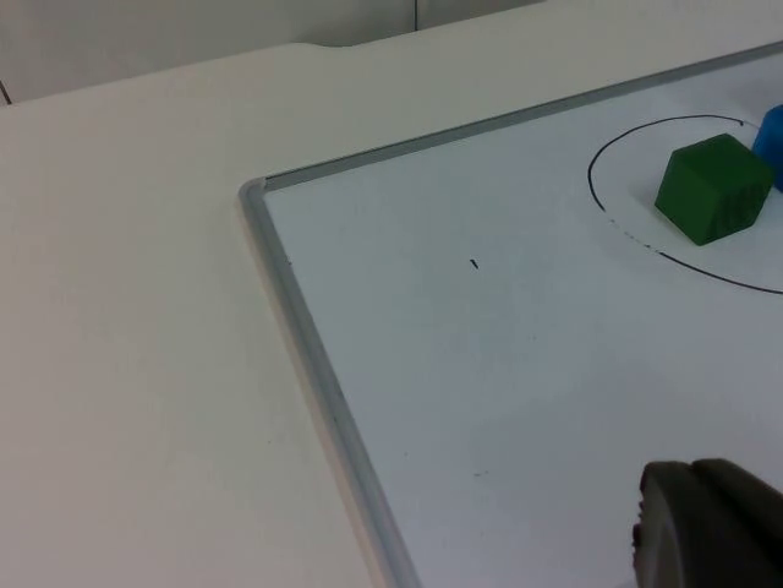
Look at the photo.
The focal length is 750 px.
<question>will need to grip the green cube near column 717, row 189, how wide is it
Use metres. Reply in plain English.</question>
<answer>To grasp the green cube near column 717, row 189, the gripper must open about 0.078 metres.</answer>
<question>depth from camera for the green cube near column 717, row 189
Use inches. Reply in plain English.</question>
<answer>The camera is separated from the green cube near column 717, row 189 by 19.8 inches.</answer>
